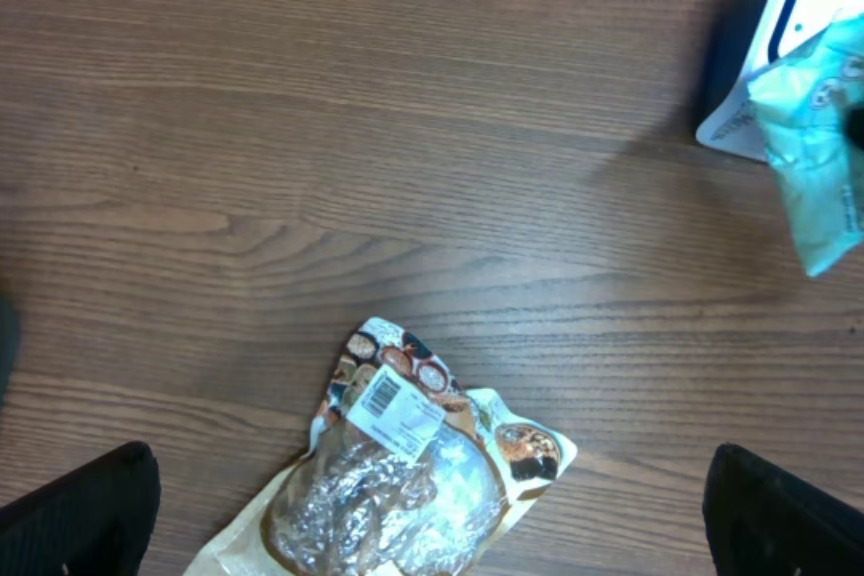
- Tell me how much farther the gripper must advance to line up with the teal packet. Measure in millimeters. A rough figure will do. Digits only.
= 181
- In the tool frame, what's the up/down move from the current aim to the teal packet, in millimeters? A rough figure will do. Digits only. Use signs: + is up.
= +62
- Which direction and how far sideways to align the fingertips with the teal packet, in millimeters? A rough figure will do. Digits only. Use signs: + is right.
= +195
